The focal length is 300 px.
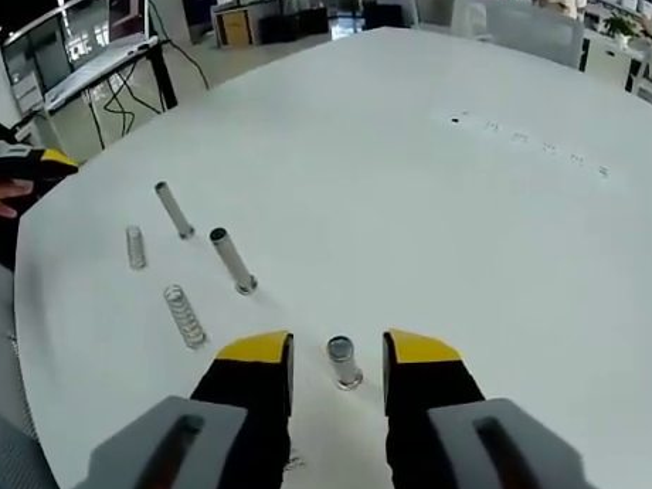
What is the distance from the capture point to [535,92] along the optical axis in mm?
404

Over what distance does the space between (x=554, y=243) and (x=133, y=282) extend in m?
0.367

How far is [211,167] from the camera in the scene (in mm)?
333

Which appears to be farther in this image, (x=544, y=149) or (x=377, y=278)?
(x=544, y=149)

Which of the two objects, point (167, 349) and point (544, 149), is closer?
point (167, 349)

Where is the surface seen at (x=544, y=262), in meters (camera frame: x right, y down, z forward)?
(0.172, 0.021, 0.191)

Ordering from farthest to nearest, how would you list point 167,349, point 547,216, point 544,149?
point 544,149 → point 547,216 → point 167,349

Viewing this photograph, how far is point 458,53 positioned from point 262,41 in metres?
4.570

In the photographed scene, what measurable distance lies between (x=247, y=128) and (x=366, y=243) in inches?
10.52

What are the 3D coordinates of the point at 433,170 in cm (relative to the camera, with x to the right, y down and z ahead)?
(10.7, -7.2, 28.0)

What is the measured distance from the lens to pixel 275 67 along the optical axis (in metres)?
0.598

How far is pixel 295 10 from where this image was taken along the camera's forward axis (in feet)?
12.496

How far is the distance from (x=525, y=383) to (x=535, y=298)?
0.065 m

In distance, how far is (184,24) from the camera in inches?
152.56

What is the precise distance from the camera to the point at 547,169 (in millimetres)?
261

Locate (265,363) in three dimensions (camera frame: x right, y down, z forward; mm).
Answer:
(-19, 38, 89)

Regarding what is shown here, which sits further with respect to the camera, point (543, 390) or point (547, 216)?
point (547, 216)

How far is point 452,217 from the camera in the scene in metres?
0.237

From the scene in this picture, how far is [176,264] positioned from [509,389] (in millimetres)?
266

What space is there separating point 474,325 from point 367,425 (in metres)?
0.091

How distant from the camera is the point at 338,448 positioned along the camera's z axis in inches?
5.43

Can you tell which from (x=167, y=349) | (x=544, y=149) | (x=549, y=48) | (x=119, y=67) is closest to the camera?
(x=167, y=349)

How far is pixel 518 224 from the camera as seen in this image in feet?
0.723
